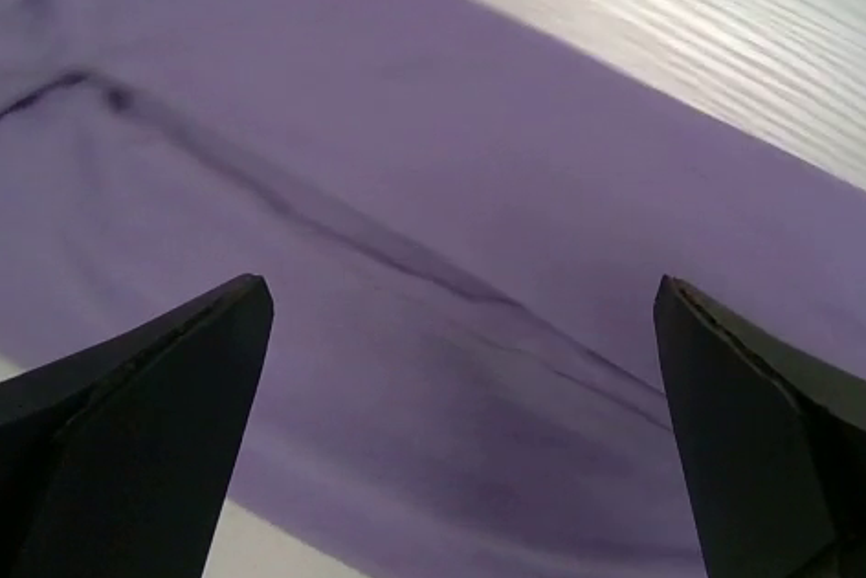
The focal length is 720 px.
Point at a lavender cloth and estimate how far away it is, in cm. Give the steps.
Pixel: (461, 202)
Edges: (282, 526), (527, 29)
Apparent size = √((527 - 282)² + (526 - 29)²) = 554 px
Physical size ≈ 22.4 cm
Depth = focal length · physical size / apparent size = 720 · 22.4 / 554 = 29.1 cm
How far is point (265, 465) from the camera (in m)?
0.30
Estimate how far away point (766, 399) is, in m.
0.09
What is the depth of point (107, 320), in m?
0.31
